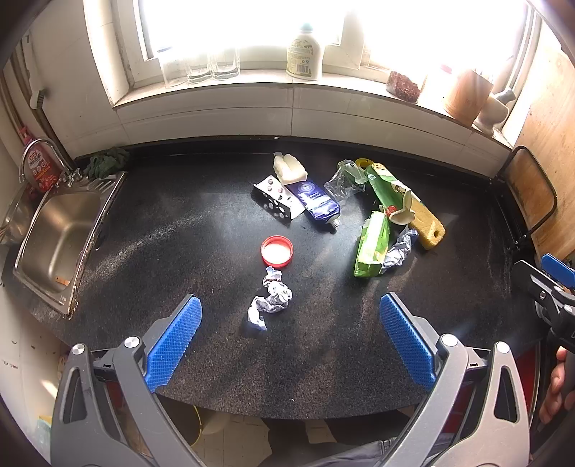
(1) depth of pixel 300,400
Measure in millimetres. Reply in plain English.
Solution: Depth: 244mm.
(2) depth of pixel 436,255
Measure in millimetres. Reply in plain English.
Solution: Depth: 368mm.
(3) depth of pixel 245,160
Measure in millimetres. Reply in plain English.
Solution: Depth: 476mm.
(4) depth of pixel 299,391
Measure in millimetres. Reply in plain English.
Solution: Depth: 251mm.
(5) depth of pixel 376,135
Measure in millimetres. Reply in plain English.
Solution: Depth: 437mm.
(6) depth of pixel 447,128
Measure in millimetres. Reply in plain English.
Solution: Depth: 374mm.
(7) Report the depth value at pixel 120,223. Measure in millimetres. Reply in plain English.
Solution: About 380mm from the camera.
